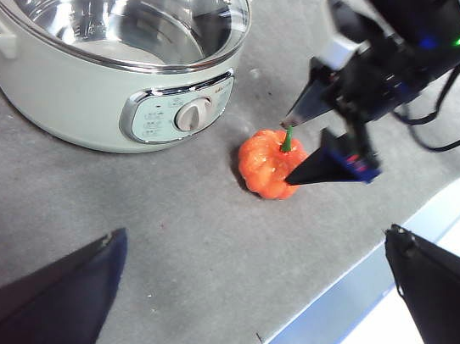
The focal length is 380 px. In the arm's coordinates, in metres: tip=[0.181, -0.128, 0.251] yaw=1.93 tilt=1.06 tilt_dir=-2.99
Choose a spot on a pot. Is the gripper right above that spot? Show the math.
Pot: pixel (109, 59)
Where the gripper would land: below the image
Error right in the image ≈ -0.085 m
Error up in the image ≈ 0.184 m
Image right, in the arm's axes = (cos(yaw), sin(yaw)) = (cos(1.93), sin(1.93)) = (-0.352, 0.936)
Image up, in the arm's axes = (-sin(yaw), cos(yaw)) = (-0.936, -0.352)
Move = error right × image right + error up × image up = -0.085 × (-0.352, 0.936) + 0.184 × (-0.936, -0.352) = (-0.142, -0.144) m
Target = tip + move = (0.181, -0.128) + (-0.142, -0.144) = (0.039, -0.272) m
Distance to move = √((-0.142)² + (-0.144)²) = 0.202 m
Lined up (within 0.02 m)? 0.202 ≥ 0.02, so no
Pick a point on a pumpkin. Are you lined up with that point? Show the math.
Pumpkin: pixel (271, 163)
Where the gripper would land: below the image
Error right in the image ≈ 0.088 m
Error up in the image ≈ 0.201 m
Image right, in the arm's axes = (cos(yaw), sin(yaw)) = (cos(1.93), sin(1.93)) = (-0.352, 0.936)
Image up, in the arm's axes = (-sin(yaw), cos(yaw)) = (-0.936, -0.352)
Move = error right × image right + error up × image up = 0.088 × (-0.352, 0.936) + 0.201 × (-0.936, -0.352) = (-0.219, 0.012) m
Target = tip + move = (0.181, -0.128) + (-0.219, 0.012) = (-0.038, -0.116) m
Distance to move = √((-0.219)² + 0.012²) = 0.219 m
Lined up (within 0.02 m)? 0.219 ≥ 0.02, so no
